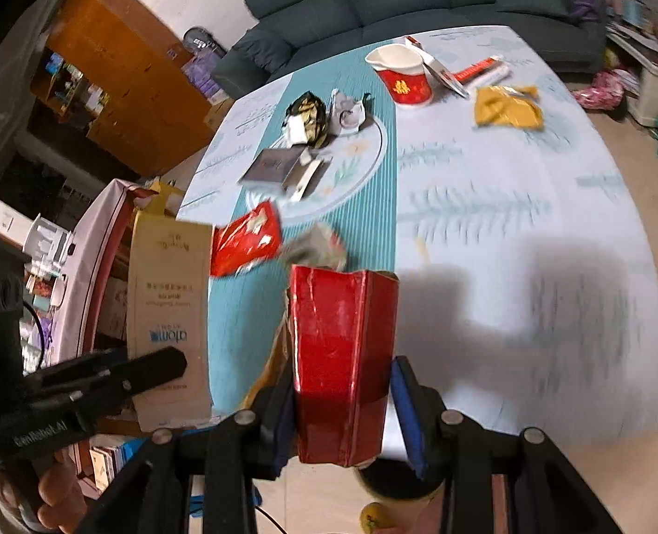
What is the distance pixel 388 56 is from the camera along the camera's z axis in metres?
0.265

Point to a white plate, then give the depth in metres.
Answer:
(347, 174), 0.307 metres

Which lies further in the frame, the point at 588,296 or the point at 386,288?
the point at 588,296

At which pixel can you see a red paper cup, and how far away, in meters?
(405, 78), 0.265 meters

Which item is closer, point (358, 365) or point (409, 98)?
point (358, 365)

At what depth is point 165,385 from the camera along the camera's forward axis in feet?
0.472

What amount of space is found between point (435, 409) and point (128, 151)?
3.279 metres

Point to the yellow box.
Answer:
(168, 314)

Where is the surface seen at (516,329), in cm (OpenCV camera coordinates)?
(13.4, 4.3, 16.8)

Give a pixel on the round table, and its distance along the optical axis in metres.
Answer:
(508,230), 0.199 metres

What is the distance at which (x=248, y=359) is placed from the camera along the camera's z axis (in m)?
0.268

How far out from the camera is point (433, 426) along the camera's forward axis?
7.2 centimetres

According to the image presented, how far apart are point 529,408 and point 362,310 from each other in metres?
0.152

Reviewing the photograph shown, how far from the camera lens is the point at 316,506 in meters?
0.731

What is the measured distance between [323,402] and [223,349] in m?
0.227

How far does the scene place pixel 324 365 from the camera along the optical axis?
99 mm

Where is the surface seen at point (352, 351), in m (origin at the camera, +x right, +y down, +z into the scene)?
(0.008, 0.031, 0.099)

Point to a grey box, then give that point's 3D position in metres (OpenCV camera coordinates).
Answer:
(274,166), at (-0.070, -0.129, 0.342)

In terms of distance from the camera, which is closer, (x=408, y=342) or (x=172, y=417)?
(x=172, y=417)

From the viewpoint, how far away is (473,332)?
0.600ft

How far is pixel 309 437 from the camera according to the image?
3.84 inches

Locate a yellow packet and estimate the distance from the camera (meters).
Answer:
(508, 106), 0.222 meters

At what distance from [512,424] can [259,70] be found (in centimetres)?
175.3
